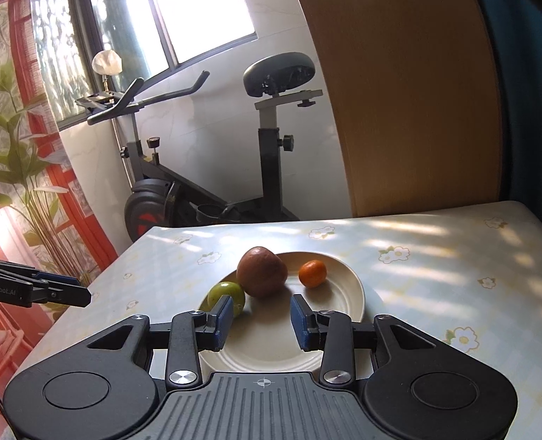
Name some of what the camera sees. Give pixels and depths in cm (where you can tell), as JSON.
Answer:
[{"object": "small orange", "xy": [312, 273], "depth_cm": 30.1}, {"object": "cream plate", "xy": [329, 292], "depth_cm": 29.5}, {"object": "green fruit", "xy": [222, 292]}, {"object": "exercise bike", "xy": [210, 190]}, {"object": "large brown fruit", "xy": [261, 276], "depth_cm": 29.7}, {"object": "wooden panel", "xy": [413, 99], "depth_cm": 34.2}]

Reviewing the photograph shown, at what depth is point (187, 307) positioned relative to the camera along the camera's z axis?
348 millimetres

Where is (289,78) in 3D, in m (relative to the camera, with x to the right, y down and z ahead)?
(0.053, -0.392, 0.650)

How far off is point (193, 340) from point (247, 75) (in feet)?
2.168

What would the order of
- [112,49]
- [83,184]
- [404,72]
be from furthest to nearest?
[112,49] → [83,184] → [404,72]

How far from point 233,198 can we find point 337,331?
3.984 ft

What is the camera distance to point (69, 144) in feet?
3.163

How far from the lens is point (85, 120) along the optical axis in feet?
3.466

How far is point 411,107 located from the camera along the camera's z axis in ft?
1.151

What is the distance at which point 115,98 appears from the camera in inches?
35.50

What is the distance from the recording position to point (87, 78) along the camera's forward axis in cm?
116.3

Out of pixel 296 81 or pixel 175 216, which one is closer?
pixel 296 81

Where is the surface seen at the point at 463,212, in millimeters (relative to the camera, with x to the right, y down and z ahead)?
(328, -20, 360)

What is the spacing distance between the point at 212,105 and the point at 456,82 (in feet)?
3.218

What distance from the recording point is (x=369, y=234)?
1.270 feet

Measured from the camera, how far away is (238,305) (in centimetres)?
28.8

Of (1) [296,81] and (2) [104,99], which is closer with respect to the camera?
(1) [296,81]

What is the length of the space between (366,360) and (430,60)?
425 mm
